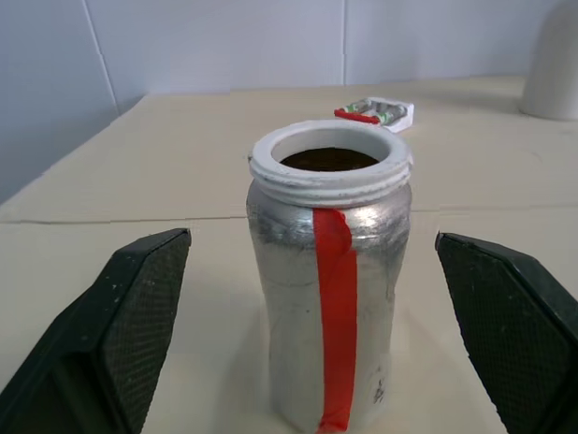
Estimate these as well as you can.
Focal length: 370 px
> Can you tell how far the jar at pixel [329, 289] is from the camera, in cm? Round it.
About 9cm.
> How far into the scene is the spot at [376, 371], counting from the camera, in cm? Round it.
About 12cm.
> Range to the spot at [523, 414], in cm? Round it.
About 7cm.
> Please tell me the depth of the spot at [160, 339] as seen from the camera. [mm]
About 79mm.
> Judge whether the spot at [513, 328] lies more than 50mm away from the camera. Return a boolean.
True
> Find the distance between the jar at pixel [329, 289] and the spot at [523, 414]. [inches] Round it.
About 2in.
